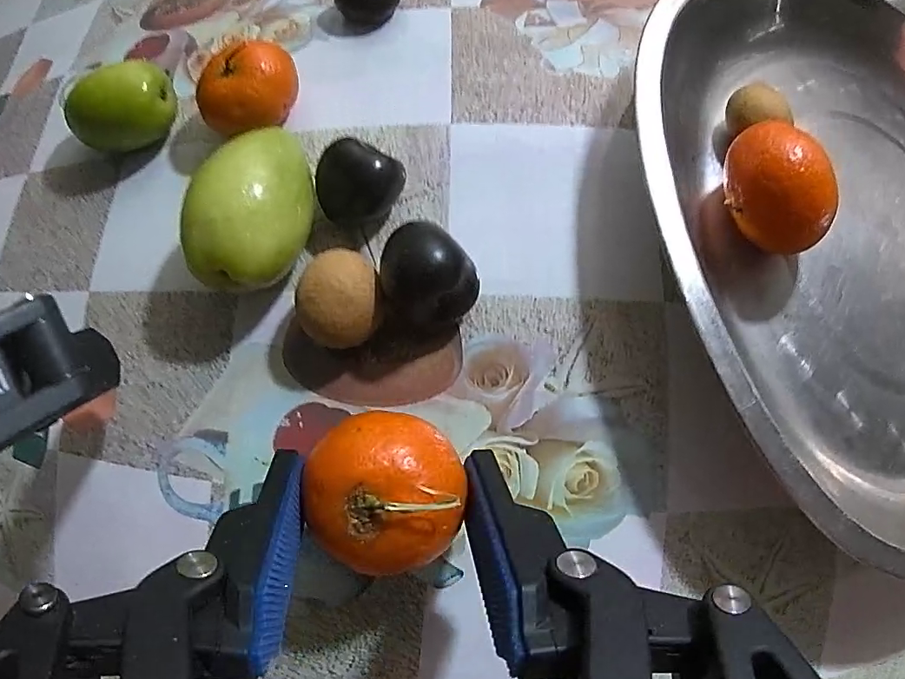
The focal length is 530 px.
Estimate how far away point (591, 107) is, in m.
0.163
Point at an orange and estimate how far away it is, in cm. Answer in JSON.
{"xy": [383, 477], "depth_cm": 10.4}
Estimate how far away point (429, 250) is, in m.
0.134
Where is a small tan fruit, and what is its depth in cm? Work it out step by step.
Location: (335, 298)
Opposite edges: (338, 248), (338, 348)
Apparent span = 348 - 248 = 100 px
Real span ~ 2.7 cm
Depth = focal length * real span / apparent span = 530 * 2.7 / 100 = 14.3 cm
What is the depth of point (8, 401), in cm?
7.0
